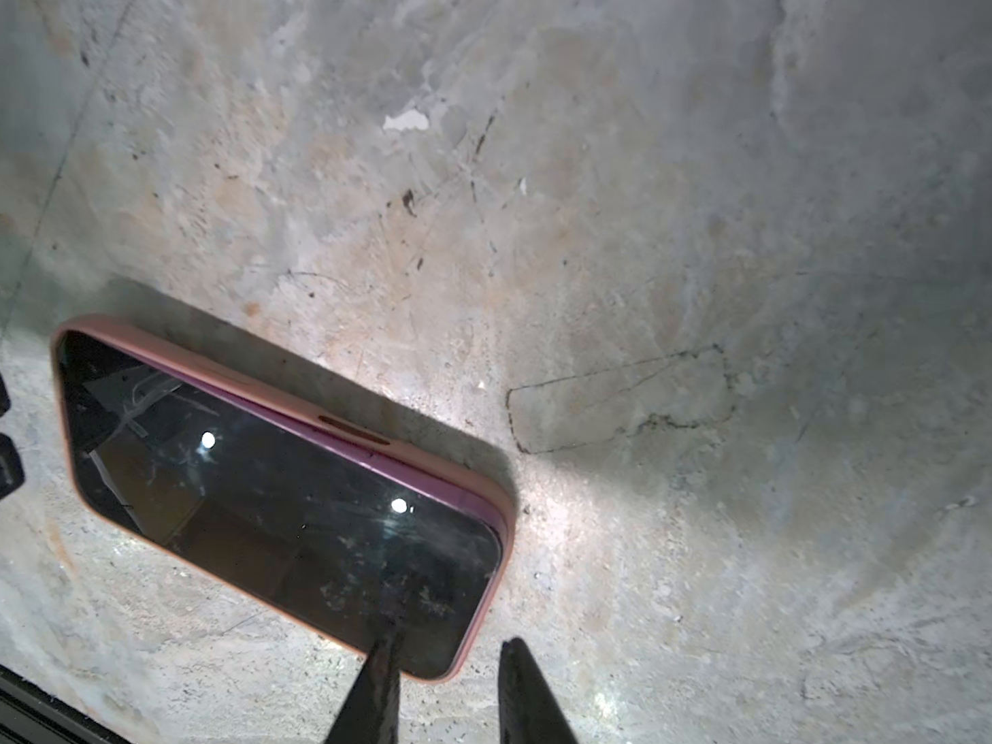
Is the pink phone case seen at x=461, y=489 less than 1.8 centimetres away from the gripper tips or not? no
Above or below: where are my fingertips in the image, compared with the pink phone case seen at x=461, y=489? below
